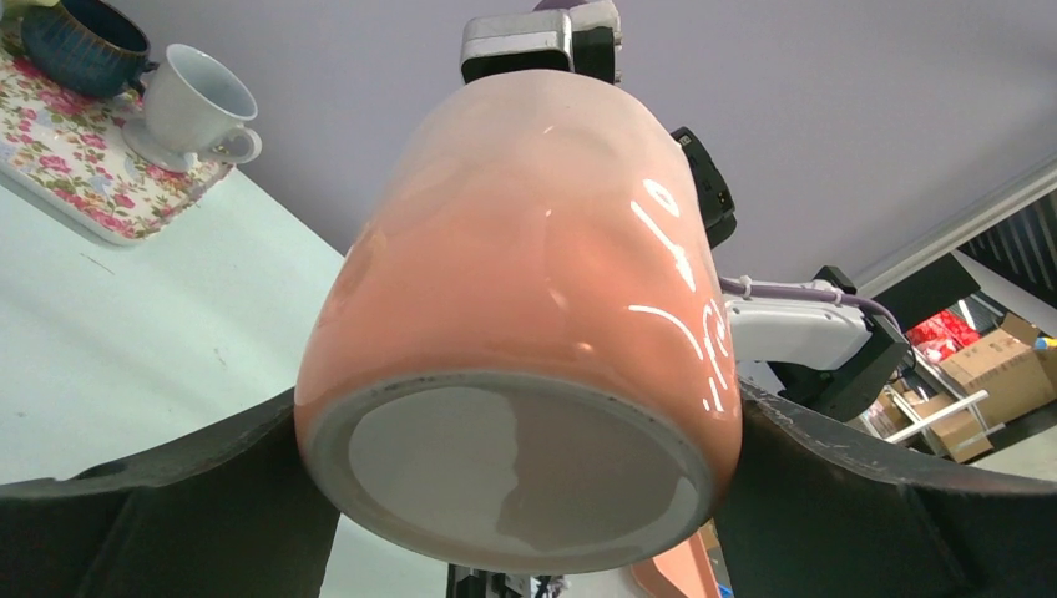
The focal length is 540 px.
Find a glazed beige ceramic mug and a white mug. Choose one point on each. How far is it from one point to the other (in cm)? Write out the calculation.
Glazed beige ceramic mug: at (519, 408), depth ≈ 8.0 cm
White mug: at (200, 105), depth ≈ 48.1 cm
Gap in the image plane ≈ 35.5 cm
Depth gap = 48.1 − 8.0 = 40.1 cm
Distance = √(gap in the image plane² + depth gap²) = √(35.5² + 40.1²) = 53.6 cm
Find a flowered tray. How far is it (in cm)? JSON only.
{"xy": [67, 156], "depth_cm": 44.1}
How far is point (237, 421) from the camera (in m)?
0.095
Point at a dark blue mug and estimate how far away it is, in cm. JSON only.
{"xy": [86, 46], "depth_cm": 45.9}
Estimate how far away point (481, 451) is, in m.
0.089
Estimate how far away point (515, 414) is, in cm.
8.1
